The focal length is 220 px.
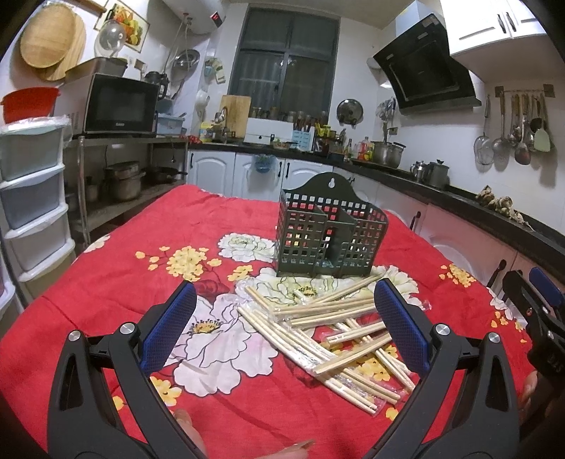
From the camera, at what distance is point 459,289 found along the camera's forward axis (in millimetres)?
326

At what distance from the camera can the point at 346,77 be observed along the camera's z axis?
195.5 centimetres

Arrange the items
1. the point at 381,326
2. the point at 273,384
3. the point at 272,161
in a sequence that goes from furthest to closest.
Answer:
the point at 272,161
the point at 381,326
the point at 273,384

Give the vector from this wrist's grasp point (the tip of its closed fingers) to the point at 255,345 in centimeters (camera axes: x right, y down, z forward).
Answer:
(-2.7, 9.0, 6.8)

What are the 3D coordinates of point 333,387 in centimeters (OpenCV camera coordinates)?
(4.7, 14.9, 15.4)

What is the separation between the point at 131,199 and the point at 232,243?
98.2 centimetres

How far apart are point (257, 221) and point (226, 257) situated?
0.184m

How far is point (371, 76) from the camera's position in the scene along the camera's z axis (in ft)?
6.333

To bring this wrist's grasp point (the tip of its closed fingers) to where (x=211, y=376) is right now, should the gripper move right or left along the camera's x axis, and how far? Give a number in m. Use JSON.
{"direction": "left", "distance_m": 0.062}

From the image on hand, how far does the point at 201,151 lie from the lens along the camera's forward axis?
5.483 ft

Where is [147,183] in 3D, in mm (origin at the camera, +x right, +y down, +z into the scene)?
(-1003, -311, 1378)

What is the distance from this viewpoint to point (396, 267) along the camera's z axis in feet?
1.284

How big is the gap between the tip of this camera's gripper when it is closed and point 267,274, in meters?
0.206

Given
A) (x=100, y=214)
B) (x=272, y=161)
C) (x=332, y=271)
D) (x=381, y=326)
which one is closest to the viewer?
(x=381, y=326)

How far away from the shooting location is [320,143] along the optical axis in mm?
2137

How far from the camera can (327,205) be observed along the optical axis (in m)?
0.384

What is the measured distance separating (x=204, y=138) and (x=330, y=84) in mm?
1508

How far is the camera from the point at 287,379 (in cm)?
16.3

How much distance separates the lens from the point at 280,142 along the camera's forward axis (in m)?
2.013

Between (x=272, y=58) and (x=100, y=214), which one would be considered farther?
(x=272, y=58)

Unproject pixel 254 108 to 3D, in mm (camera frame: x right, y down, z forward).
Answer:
(-297, -1257, 2115)

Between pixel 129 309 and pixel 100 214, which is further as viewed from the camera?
pixel 100 214

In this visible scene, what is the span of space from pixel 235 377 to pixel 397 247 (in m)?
0.476

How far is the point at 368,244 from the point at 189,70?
7.239 ft

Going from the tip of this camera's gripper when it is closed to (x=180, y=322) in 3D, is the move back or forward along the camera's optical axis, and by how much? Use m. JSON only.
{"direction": "back", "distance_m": 0.043}

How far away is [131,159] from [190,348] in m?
1.734

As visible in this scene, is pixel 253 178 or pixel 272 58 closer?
pixel 253 178
